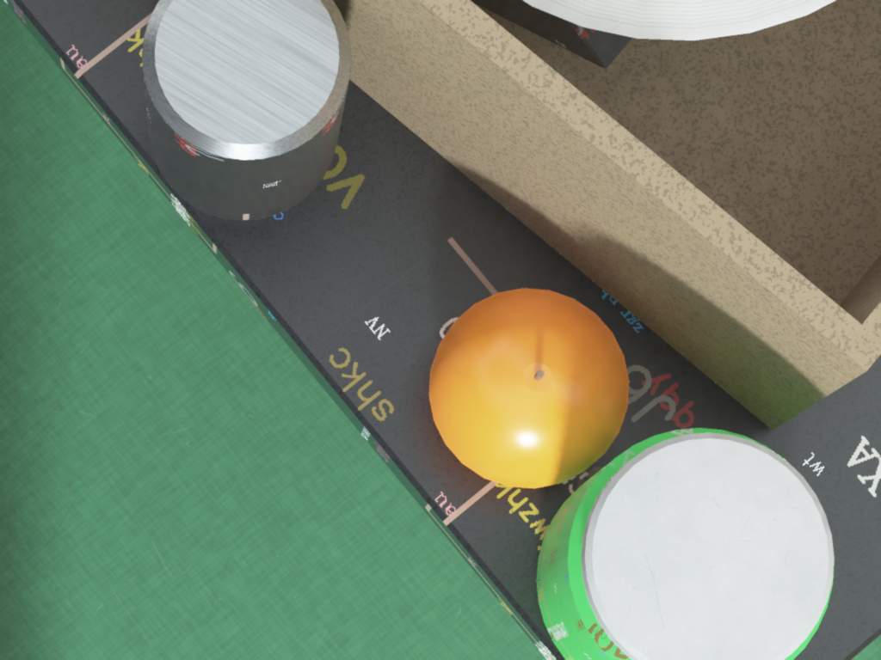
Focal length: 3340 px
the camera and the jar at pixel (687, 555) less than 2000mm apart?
Yes
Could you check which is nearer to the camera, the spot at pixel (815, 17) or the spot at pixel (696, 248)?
spot at pixel (696, 248)
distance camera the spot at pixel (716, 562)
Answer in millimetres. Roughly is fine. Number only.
1032
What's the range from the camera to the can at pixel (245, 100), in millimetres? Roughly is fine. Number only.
1047
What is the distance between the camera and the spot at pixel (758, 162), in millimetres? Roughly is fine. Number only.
1178
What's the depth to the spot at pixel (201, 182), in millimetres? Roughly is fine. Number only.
1106
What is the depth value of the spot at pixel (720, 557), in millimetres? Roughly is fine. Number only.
1032
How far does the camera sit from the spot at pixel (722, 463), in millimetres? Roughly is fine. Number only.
1036
